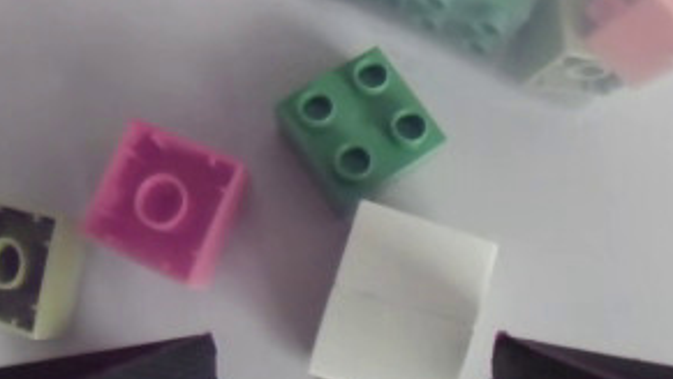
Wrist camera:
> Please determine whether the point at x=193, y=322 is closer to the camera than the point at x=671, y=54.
No.
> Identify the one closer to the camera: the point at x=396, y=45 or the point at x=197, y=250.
The point at x=197, y=250, it seems.
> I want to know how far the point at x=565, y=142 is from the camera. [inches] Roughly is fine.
Somewhere near 6 inches.
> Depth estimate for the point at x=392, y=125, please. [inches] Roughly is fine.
Around 5 inches.
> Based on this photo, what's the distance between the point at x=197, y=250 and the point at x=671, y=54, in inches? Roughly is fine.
Close to 5 inches.
